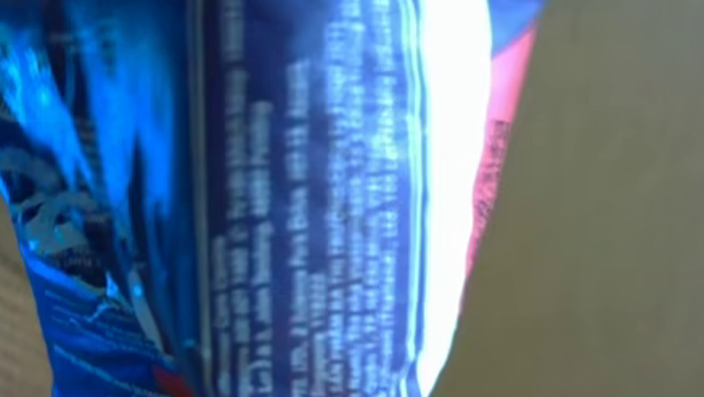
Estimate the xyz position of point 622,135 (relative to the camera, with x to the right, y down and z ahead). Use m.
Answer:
(0.124, -0.029, 0.244)

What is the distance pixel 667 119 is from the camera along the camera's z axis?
0.237 m

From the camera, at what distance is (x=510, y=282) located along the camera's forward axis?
327 millimetres

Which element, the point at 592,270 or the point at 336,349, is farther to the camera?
the point at 592,270

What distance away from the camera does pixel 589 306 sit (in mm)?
344

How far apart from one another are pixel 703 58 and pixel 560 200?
90mm

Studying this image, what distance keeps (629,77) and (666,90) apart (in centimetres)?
1.9

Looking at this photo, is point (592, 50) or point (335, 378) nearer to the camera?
point (335, 378)

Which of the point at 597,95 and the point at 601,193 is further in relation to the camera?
the point at 601,193

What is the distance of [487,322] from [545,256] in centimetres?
7.5

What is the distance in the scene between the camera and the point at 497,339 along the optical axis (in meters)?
0.378

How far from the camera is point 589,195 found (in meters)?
0.272

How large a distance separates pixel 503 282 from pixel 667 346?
144mm

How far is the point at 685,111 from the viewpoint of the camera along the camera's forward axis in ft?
0.767

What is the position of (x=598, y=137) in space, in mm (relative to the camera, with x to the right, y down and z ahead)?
(113, -28, 245)

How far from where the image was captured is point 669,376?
407mm

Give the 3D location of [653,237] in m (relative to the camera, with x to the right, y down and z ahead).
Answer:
(0.165, 0.021, 0.294)

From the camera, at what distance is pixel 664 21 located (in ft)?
0.668

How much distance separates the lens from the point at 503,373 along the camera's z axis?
0.413 m

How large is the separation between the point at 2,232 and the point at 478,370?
1.122 ft

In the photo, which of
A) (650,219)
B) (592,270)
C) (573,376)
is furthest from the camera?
(573,376)

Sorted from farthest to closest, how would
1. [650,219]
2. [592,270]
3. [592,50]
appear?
[592,270], [650,219], [592,50]

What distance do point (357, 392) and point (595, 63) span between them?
7.87 inches
